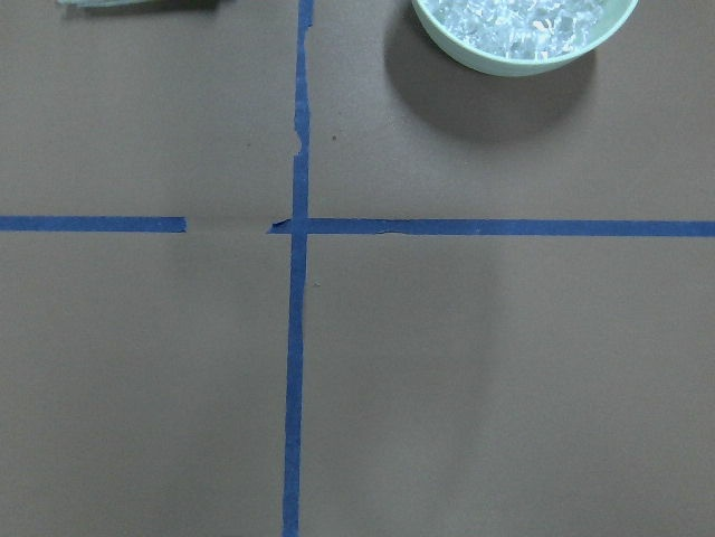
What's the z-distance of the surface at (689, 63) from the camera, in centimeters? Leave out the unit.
33.0

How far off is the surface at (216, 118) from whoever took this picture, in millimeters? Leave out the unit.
331

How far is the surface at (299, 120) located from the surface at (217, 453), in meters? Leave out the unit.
0.214

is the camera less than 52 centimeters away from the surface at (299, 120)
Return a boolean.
true

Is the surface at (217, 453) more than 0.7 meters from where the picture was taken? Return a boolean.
false

